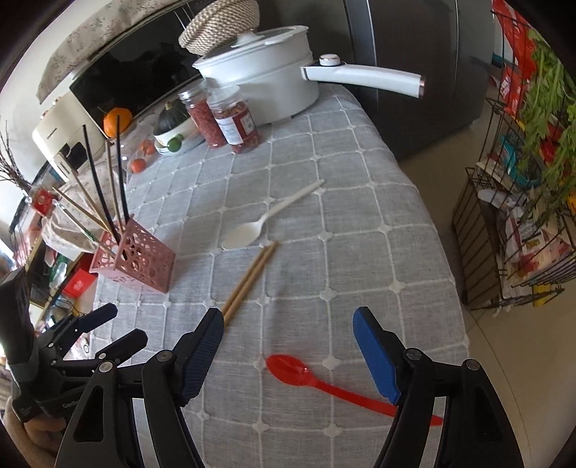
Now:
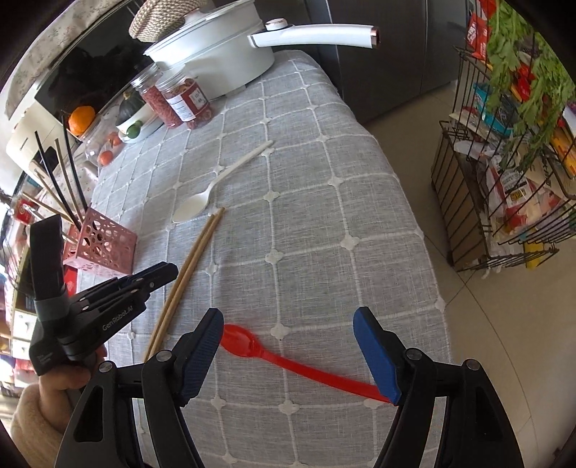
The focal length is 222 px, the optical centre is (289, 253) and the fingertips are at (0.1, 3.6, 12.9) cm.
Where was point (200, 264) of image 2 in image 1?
[251, 294]
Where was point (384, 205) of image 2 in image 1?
[426, 254]
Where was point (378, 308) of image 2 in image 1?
[418, 344]
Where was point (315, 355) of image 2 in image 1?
[362, 384]
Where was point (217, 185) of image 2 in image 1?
[270, 217]
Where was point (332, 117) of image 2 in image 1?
[379, 163]
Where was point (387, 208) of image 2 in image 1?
[428, 257]
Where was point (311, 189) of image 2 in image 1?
[363, 233]
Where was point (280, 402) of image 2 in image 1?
[325, 426]
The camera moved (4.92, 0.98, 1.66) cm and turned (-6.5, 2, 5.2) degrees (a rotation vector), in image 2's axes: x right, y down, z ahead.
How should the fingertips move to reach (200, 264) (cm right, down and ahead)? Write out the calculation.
Match in image 1: (251, 294)
Lens distortion: too large to triangulate
Depth by eye ≈ 23.1 cm
Right of the camera ≈ -9.8 cm
Down from the camera ≈ 1.3 cm
From the fingertips = (right, down, depth) - fingertips = (-9.8, 1.3, 23.1) - (0.1, 3.6, 12.9) = (-9.9, -2.3, 10.2) cm
Between the fingers? no
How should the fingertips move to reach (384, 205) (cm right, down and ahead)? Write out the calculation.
Match in image 1: (426, 254)
Lens distortion: too large to triangulate
Depth by eye ≈ 19.7 cm
Right of the camera ≈ 9.1 cm
Down from the camera ≈ -4.6 cm
From the fingertips = (right, down, depth) - fingertips = (9.1, -4.6, 19.7) - (0.1, 3.6, 12.9) = (9.0, -8.2, 6.8) cm
Between the fingers? no
